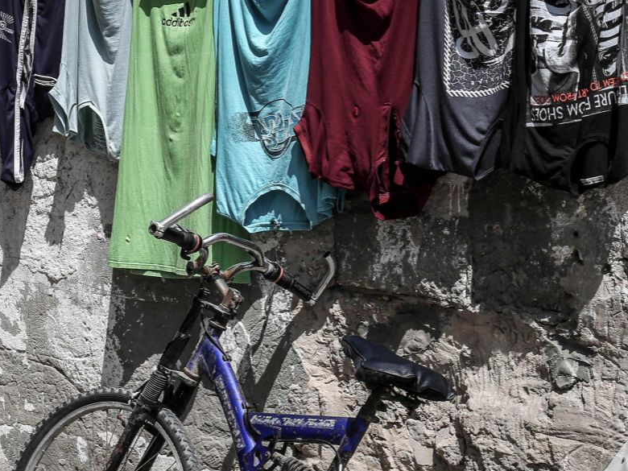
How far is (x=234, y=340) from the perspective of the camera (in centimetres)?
428

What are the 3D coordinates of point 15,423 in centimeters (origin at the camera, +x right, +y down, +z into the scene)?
(-117, 74, 486)

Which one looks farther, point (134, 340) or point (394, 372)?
point (134, 340)

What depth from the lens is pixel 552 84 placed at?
3.34 m

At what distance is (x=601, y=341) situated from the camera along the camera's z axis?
3566mm

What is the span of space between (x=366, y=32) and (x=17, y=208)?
5.58ft

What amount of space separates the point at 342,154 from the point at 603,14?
0.91 m

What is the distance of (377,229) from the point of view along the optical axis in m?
3.92

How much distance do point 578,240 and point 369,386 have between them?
769 millimetres

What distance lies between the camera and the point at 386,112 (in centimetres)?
363

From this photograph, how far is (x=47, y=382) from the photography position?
15.5ft

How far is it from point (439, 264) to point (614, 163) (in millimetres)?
737

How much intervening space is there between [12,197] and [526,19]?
2247 mm

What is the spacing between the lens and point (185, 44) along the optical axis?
4.06 m

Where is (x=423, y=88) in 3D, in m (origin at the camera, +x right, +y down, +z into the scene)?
(0.32, -0.43, 3.56)

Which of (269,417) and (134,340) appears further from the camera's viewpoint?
(134,340)

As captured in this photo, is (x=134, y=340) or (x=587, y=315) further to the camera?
(x=134, y=340)

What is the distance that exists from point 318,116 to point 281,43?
0.28m

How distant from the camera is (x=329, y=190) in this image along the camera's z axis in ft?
12.8

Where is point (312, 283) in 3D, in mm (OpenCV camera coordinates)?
(-3, 157, 4074)

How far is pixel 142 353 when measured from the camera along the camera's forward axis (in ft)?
14.7
